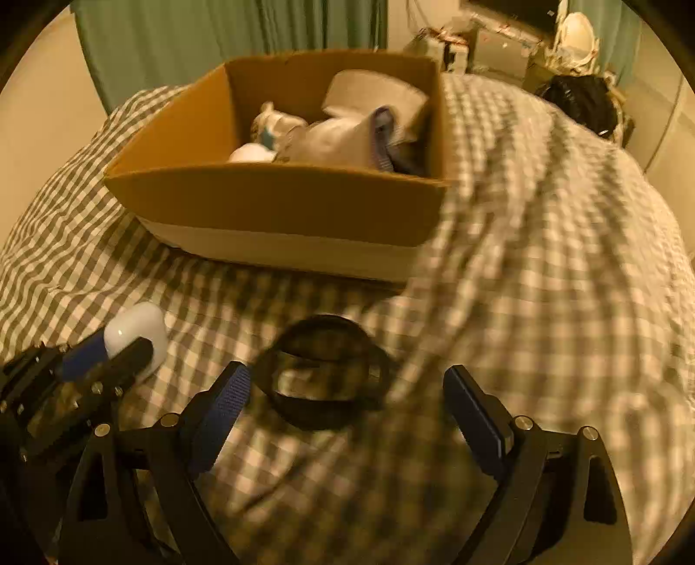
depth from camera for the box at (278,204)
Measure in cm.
11.8 cm

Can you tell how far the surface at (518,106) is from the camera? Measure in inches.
10.0 in

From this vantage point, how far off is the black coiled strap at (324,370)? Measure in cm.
17.3 cm

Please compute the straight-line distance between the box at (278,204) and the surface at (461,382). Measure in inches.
4.3 in

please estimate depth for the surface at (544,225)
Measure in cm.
15.0 cm

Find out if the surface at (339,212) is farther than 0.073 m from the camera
yes

